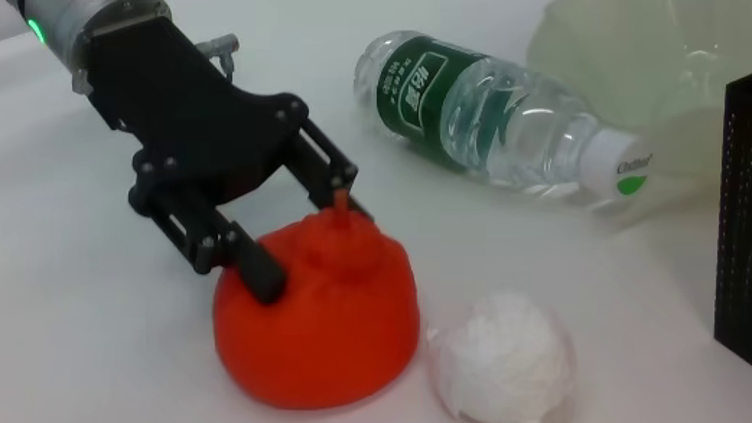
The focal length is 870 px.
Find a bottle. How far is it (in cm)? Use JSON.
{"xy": [498, 119], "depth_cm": 43.7}
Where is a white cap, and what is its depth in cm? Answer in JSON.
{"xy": [617, 156], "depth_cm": 39.2}
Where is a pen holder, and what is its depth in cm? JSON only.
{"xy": [739, 279], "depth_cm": 31.7}
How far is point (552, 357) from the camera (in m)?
0.312
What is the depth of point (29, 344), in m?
0.425
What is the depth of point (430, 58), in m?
0.478
